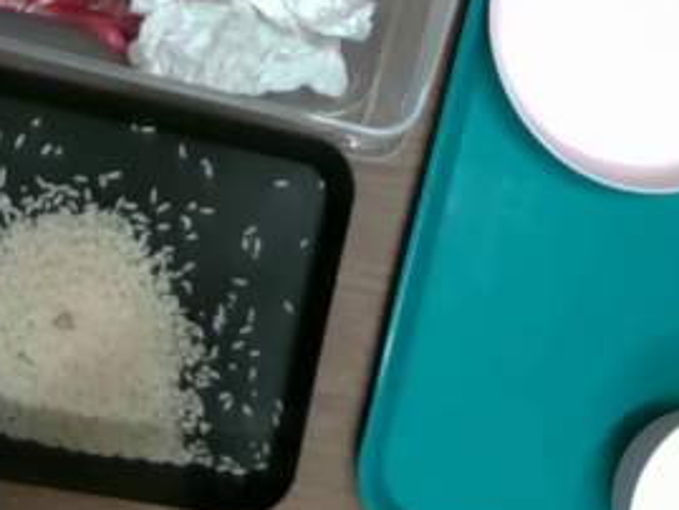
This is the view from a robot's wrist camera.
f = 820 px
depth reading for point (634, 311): 46.5 centimetres.
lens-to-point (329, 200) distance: 44.3 centimetres.
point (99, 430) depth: 43.3 centimetres.
